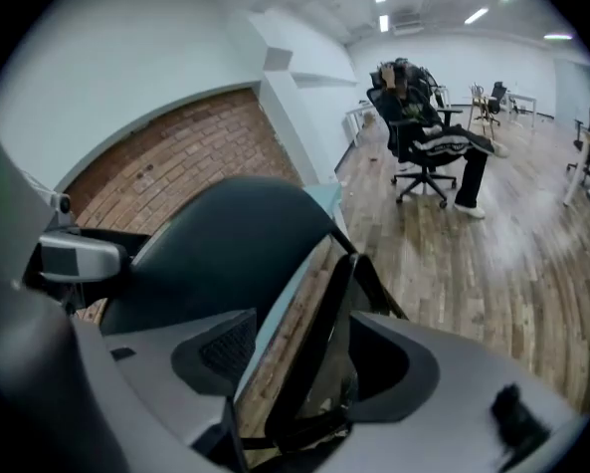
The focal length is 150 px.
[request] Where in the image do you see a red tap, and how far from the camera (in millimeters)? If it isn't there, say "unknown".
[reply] unknown
